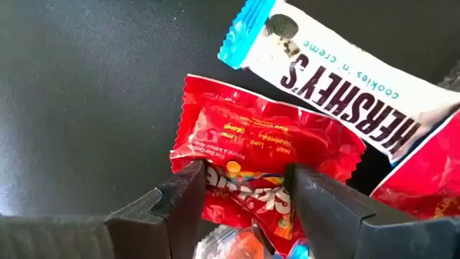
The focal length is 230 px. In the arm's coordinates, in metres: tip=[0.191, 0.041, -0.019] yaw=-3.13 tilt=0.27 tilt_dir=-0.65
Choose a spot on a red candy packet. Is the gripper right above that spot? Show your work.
Red candy packet: pixel (253, 133)
Where the gripper would land: (253, 171)
Offset right in the image: about 0.001 m
Offset up in the image: about 0.021 m
Image right, in the arm's axes = (cos(yaw), sin(yaw)) = (cos(-3.13), sin(-3.13)) = (-1.000, -0.012)
Image up, in the arm's axes = (-sin(yaw), cos(yaw)) = (0.012, -1.000)
Move = offset right * image right + offset up * image up = 0.001 * (-1.000, -0.012) + 0.021 * (0.012, -1.000) = (-0.001, -0.021) m
Goal = tip + move = (0.191, 0.041) + (-0.001, -0.021) = (0.190, 0.020) m
Distance to move = sqrt((-0.001)^2 + (-0.021)^2) = 0.021 m
Lined up (within 0.02 m)? 0.021 >= 0.02, so no
